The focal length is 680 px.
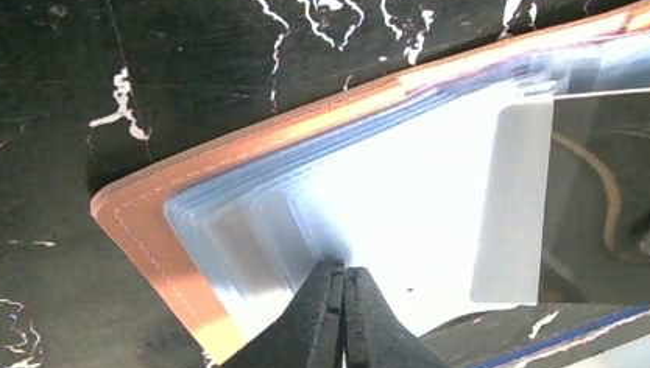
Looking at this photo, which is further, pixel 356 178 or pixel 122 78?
pixel 356 178

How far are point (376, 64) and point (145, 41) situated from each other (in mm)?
40

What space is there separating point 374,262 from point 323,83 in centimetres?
5.8

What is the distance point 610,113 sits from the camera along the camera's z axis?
0.138 m

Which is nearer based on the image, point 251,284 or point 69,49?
point 69,49

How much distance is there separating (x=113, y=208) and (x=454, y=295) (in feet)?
0.332

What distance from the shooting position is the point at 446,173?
0.465 ft

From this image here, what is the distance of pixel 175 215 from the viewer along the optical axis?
0.412 feet

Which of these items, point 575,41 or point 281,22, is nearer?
point 281,22

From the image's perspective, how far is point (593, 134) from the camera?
0.142 meters

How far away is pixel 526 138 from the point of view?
0.139 m

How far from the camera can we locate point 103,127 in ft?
0.346

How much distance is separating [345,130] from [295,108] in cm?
1.1

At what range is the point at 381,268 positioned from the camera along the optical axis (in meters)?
0.163

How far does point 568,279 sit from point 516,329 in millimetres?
118

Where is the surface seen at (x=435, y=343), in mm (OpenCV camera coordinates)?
(44, 64, 266)

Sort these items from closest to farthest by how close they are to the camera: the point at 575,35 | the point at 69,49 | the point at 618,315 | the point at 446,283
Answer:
the point at 69,49 < the point at 575,35 < the point at 446,283 < the point at 618,315

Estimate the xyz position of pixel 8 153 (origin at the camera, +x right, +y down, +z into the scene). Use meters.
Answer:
(-0.048, -0.005, 0.103)

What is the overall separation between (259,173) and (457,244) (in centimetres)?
6.2

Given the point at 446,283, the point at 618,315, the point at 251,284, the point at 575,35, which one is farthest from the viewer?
the point at 618,315

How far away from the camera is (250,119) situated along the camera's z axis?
0.116m

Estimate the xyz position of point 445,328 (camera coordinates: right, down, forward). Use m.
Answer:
(0.047, 0.056, 0.259)

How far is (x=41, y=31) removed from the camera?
0.088 m
